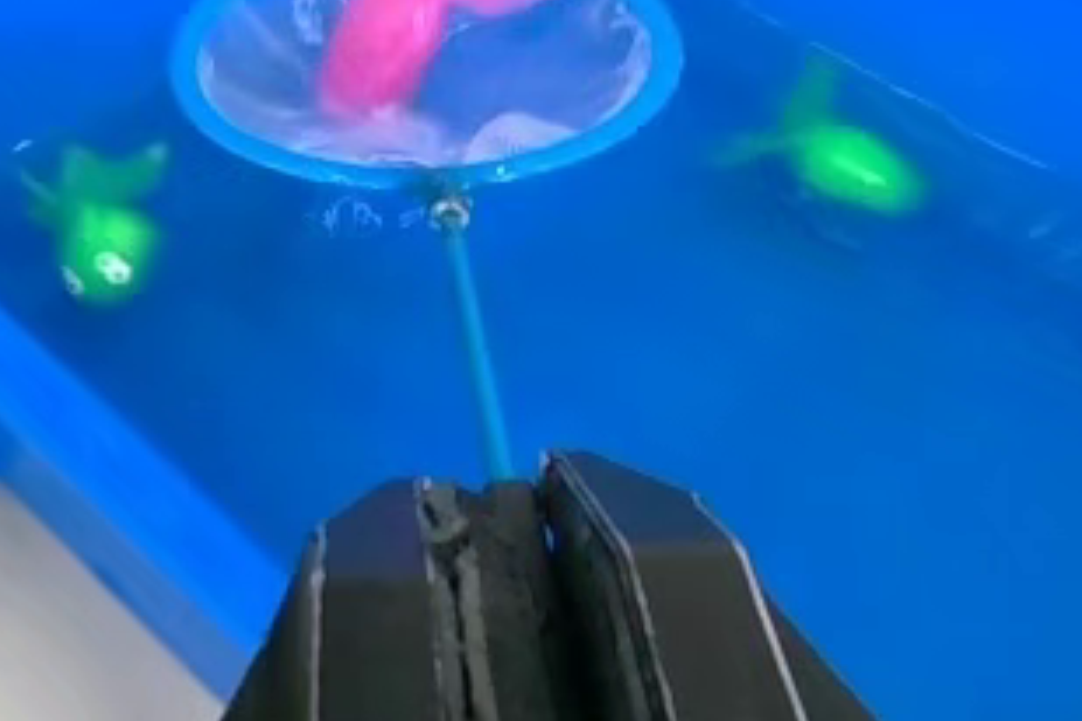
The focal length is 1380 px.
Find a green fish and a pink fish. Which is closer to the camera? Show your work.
Green fish: at (106, 239), depth: about 26.2 cm
Pink fish: at (386, 40), depth: about 21.6 cm
Comparison: 21.6 < 26.2
Closer to the camera: pink fish
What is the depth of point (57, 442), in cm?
19.6
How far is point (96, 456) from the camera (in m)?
0.195
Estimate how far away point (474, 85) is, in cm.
21.0
